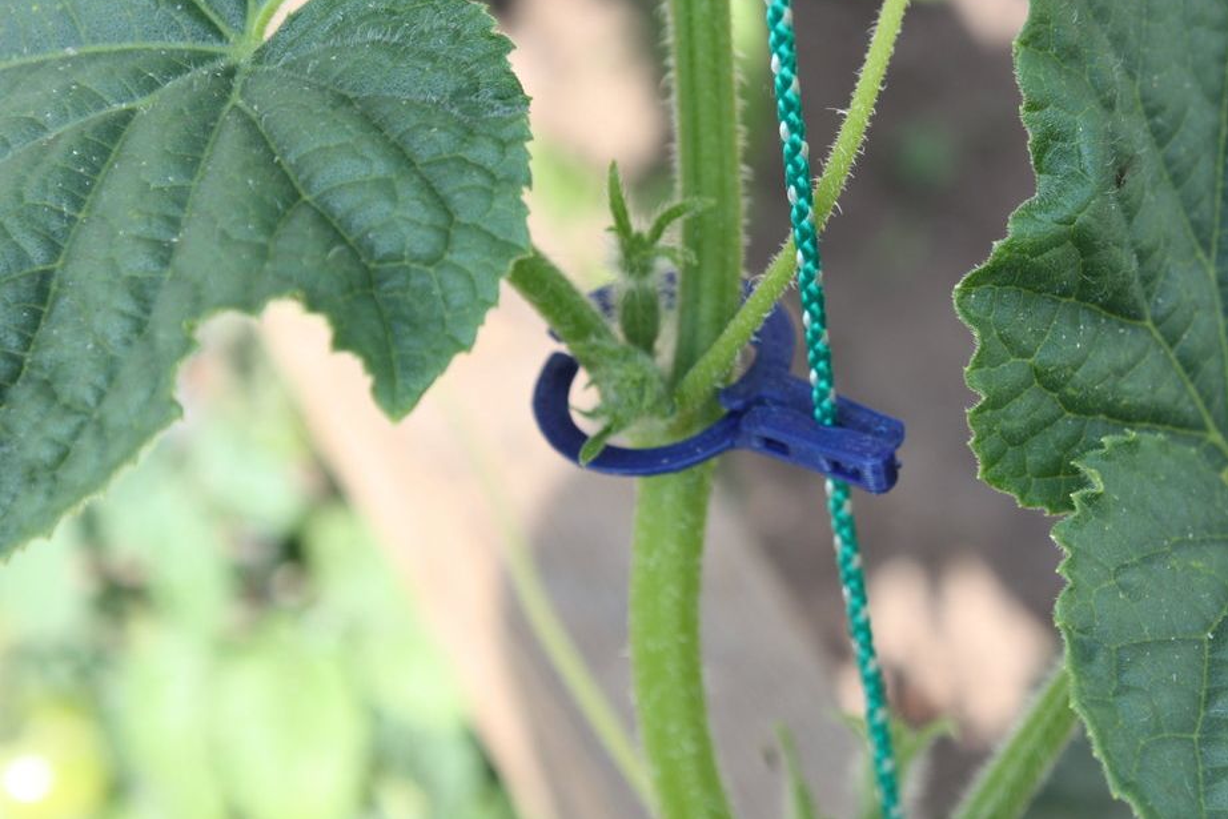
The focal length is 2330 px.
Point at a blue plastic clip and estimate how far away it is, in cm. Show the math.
Pixel: (743, 425)
Endpoints: (533, 409), (903, 432)
Span in pixels = sqrt((903 - 533)^2 + (432 - 409)^2) = 371 px
True span: about 4.0 cm
Depth = focal length * true span / span in pixels = 2330 * 4.0 / 371 = 25.1 cm
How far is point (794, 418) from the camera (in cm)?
25.0
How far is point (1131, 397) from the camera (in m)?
0.257
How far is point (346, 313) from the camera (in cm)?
22.3
